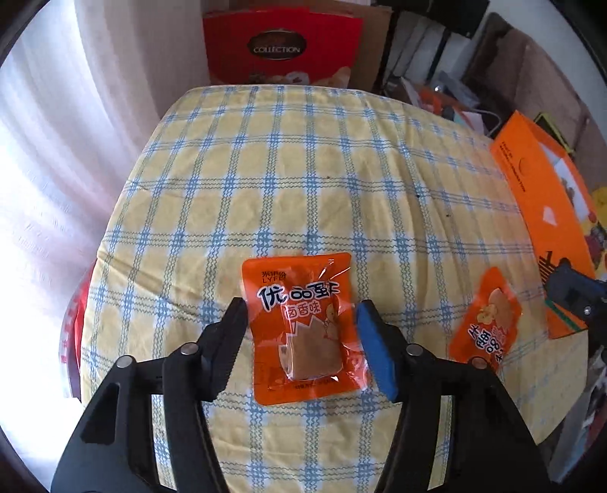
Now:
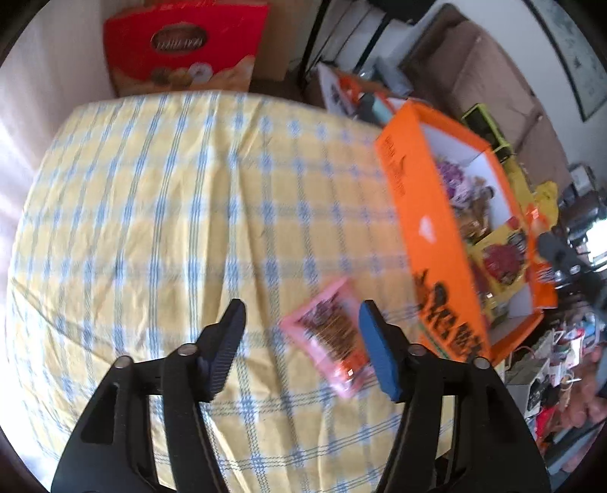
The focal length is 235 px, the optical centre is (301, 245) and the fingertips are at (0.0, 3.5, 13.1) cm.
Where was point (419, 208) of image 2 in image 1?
[540, 200]
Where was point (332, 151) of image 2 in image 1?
[467, 152]
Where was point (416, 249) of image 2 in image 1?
[539, 235]
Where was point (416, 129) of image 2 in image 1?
[530, 135]
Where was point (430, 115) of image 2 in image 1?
[530, 124]
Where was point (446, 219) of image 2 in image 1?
[566, 208]
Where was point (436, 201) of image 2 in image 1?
[555, 193]
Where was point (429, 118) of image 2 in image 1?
[531, 126]
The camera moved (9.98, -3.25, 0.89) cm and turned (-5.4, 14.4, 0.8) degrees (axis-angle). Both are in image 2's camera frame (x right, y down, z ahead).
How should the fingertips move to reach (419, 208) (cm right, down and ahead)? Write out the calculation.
Same point in image 1: (540, 200)
Lens distortion: too large to triangulate
Depth ≈ 17.9 cm
Right of the camera ≈ 10.0 cm
Down from the camera ≈ -3.1 cm
Offset = (right, down, depth) − fingertips = (10.0, -3.1, 17.9) − (0.0, 3.5, 13.1) = (10.0, -6.6, 4.8) cm
Would the fingertips close on that exact spot? no
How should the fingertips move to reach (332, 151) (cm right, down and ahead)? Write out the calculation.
Same point in image 1: (467, 152)
Lens distortion: too large to triangulate
Depth ≈ 21.9 cm
Right of the camera ≈ 3.1 cm
Down from the camera ≈ -9.3 cm
Offset = (right, down, depth) − fingertips = (3.1, -9.3, 21.9) − (0.0, 3.5, 13.1) = (3.1, -12.8, 8.8) cm
Would the fingertips close on that exact spot? no
